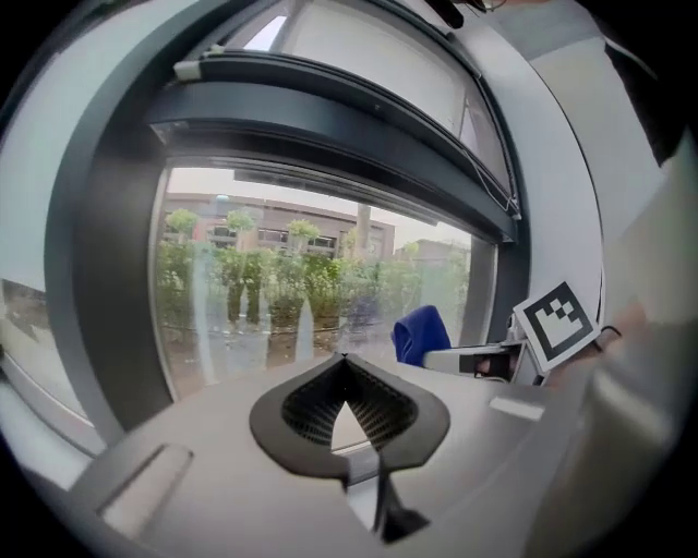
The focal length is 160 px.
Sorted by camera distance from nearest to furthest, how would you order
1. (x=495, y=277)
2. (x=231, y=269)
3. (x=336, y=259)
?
(x=231, y=269) < (x=336, y=259) < (x=495, y=277)

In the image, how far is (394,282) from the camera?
14.37 inches

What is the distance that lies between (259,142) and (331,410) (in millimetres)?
276

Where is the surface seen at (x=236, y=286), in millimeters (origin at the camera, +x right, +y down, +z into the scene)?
(-181, 15, 241)

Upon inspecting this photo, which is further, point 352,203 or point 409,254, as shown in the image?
point 409,254

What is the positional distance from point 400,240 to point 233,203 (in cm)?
32.7

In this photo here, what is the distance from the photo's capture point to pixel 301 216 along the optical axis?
0.264m

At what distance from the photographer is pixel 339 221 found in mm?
292

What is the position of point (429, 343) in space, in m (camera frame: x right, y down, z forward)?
(0.105, 0.086, 0.190)

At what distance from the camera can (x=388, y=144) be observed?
0.594 ft

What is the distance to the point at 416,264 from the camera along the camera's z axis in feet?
1.253

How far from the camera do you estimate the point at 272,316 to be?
0.898ft

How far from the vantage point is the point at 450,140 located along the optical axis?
209 mm

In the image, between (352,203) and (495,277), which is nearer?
(352,203)

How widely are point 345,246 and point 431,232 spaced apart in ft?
0.780

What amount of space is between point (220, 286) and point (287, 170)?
0.210 meters

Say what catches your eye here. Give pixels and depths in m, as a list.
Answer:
- cloth [419,334]: 0.187 m

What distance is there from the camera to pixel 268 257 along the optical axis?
0.255m
